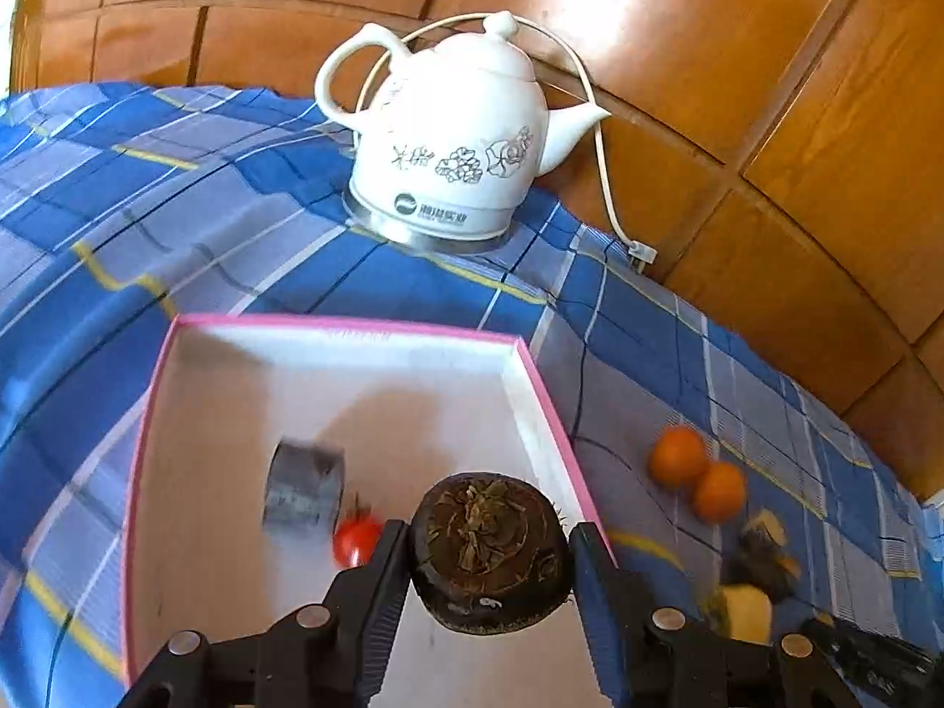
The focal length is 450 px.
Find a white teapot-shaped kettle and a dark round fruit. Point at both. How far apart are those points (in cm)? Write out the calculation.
White teapot-shaped kettle: at (457, 134), depth ≈ 26.5 cm
Dark round fruit: at (490, 549), depth ≈ 10.6 cm
Offset in the image plane ≈ 22.9 cm
Depth offset = 26.5 − 10.6 = 15.9 cm
Straight-line distance = √(offset in the image plane² + depth offset²) = √(22.9² + 15.9²) = 27.9 cm
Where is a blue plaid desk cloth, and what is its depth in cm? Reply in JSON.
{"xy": [216, 182], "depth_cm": 27.1}
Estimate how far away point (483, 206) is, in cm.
31.5
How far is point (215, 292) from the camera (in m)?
0.223
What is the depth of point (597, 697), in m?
0.166
